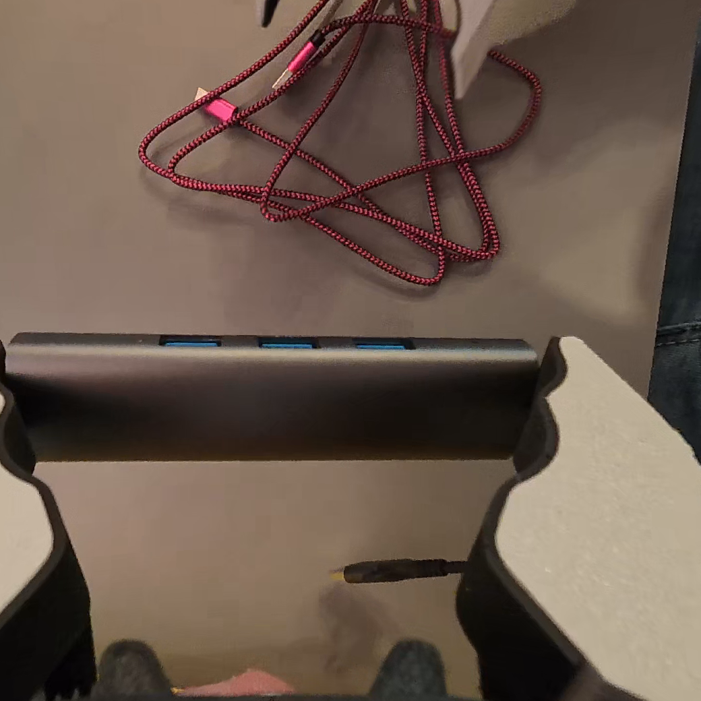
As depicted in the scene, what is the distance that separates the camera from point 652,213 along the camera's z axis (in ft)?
0.979

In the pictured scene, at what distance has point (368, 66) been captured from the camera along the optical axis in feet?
0.972

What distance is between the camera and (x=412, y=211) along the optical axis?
0.290m

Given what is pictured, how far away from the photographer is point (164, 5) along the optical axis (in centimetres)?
29.1

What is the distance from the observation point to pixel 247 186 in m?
0.275

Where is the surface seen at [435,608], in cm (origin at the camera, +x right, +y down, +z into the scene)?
(3.8, 12.6, 26.9)

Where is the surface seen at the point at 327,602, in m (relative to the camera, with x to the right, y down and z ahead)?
(-0.014, 0.124, 0.265)

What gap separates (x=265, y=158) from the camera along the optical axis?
28.7 centimetres

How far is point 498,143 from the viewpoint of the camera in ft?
0.974

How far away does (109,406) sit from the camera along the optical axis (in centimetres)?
10.4

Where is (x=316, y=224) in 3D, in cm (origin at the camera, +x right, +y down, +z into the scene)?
(-2.0, -6.4, 27.9)

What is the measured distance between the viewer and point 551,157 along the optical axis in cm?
29.8
